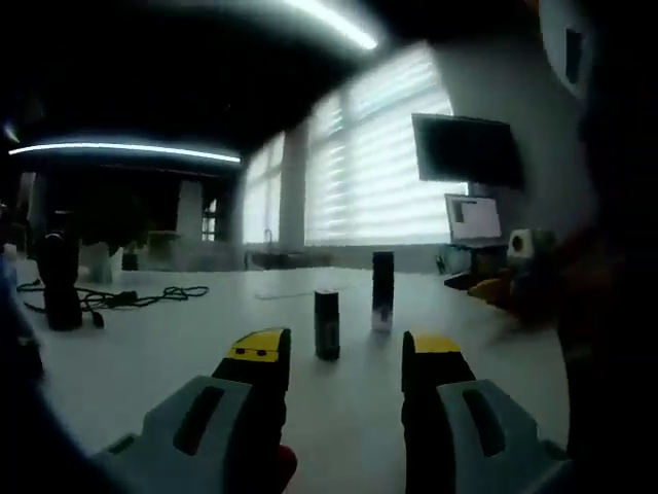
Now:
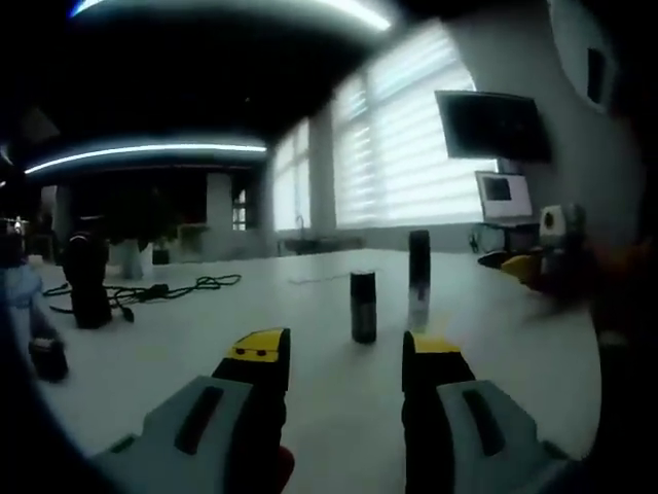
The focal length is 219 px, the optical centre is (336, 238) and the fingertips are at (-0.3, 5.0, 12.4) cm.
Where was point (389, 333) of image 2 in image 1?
[352, 351]
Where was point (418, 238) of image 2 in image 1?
[382, 259]
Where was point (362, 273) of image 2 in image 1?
[326, 292]
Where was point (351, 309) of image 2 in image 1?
[315, 327]
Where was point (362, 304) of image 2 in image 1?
[325, 322]
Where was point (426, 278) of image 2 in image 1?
[389, 299]
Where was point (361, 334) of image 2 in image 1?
[325, 352]
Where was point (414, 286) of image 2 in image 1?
[377, 308]
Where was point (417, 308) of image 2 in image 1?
[380, 328]
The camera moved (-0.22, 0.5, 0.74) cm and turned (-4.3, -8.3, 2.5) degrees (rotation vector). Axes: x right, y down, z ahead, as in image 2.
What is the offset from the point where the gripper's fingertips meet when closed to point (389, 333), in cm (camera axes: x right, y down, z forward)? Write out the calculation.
In image 1: (352, 351)
Lens distortion: small
Without the rotation = (352, 351) rotated by (4.3, 8.3, -2.5) degrees = (388, 332)
Disparity in x = 388 - 389 = -1 px, too small to triangulate
Depth by eye ~ 24.1 cm
Right of the camera ~ 6.4 cm
Down from the camera ~ 11.6 cm
From the fingertips = (right, down, depth) - fingertips = (6.4, 11.6, 24.1) - (-0.3, 5.0, 12.4) = (6.7, 6.6, 11.7) cm
Between the fingers? no
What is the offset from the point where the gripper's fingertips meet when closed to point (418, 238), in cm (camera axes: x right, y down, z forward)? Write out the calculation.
In image 1: (382, 259)
Lens distortion: small
Without the rotation = (382, 259) rotated by (4.3, 8.3, -2.5) degrees = (417, 240)
Disparity in y = 240 - 238 = 2 px, too small to triangulate
Depth by eye ~ 28.4 cm
Right of the camera ~ 11.3 cm
Down from the camera ~ 0.0 cm
From the fingertips = (right, down, depth) - fingertips = (11.3, 0.0, 28.4) - (-0.3, 5.0, 12.4) = (11.6, -5.0, 16.0) cm
Between the fingers? no
